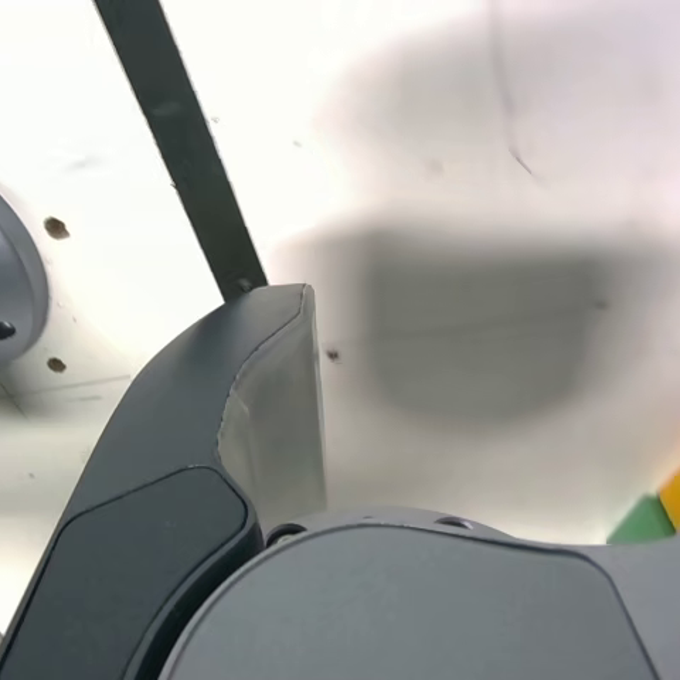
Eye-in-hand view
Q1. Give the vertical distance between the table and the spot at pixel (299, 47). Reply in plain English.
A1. It's 0.000m up.

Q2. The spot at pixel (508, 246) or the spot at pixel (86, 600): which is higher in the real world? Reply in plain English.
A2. The spot at pixel (86, 600) is higher.

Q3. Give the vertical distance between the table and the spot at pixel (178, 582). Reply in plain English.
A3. It's 0.150m up.

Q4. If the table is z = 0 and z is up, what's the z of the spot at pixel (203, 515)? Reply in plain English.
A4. Its height is 0.141m.

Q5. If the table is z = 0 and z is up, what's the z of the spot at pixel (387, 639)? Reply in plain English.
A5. It's 0.156m up.

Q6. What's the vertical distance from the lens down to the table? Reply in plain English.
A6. The camera is at 0.182m.

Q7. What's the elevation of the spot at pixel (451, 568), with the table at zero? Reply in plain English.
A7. It's 0.149m up.

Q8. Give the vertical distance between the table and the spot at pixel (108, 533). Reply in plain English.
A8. Its height is 0.144m.

